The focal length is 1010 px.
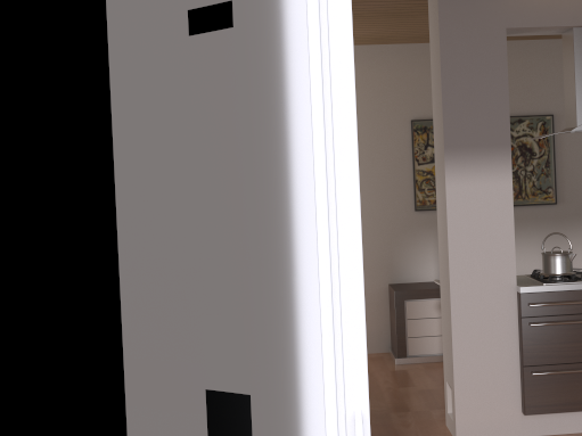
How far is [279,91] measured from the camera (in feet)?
7.88

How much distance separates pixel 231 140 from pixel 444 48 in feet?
12.0

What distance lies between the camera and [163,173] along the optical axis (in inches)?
95.0

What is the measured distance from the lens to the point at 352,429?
8.12 ft

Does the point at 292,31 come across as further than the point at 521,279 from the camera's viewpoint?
No

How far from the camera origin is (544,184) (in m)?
8.79

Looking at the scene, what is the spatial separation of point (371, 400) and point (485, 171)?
2095 mm

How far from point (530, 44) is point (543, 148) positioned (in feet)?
3.04

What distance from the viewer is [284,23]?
239cm

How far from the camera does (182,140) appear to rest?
7.91ft

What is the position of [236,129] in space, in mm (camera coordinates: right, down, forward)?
(-128, -210, 2407)

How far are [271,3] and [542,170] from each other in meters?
6.78

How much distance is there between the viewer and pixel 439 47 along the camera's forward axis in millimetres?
5852

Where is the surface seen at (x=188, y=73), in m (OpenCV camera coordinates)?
(-0.24, -0.34, 2.40)

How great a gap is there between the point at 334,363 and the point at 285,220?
365mm

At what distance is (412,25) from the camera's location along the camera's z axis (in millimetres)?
7582

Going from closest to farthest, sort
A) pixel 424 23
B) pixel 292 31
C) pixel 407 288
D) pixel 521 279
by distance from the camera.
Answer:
1. pixel 292 31
2. pixel 521 279
3. pixel 424 23
4. pixel 407 288

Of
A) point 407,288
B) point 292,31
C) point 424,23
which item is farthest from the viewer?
point 407,288

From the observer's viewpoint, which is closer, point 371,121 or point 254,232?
point 254,232

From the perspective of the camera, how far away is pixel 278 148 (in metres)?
2.41

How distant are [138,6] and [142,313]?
720 mm

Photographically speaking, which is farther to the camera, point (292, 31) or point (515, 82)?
point (515, 82)

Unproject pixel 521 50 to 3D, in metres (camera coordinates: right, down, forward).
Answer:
(2.03, -1.48, 8.75)
